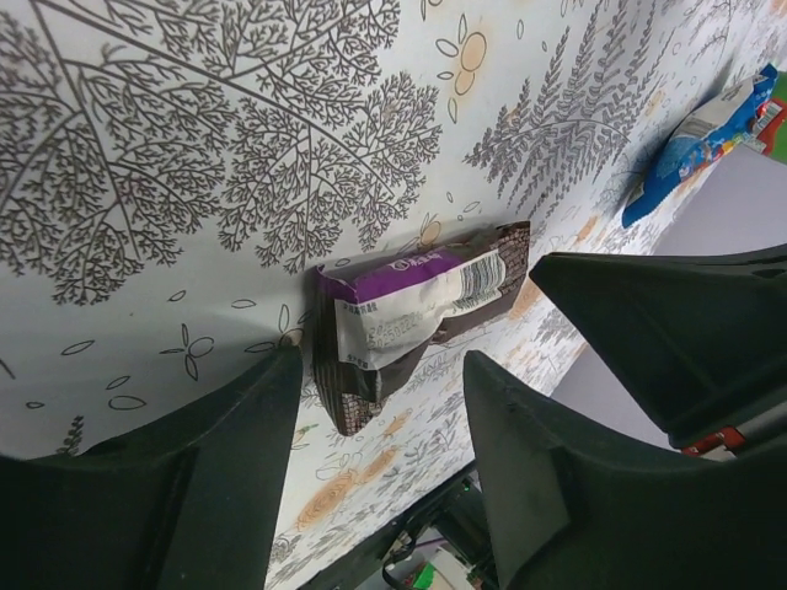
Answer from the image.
Prompt: How far should the hand move laterally to line up with the blue packet at (x=715, y=128)? A rough figure will do.
Response: 210 mm to the right, roughly.

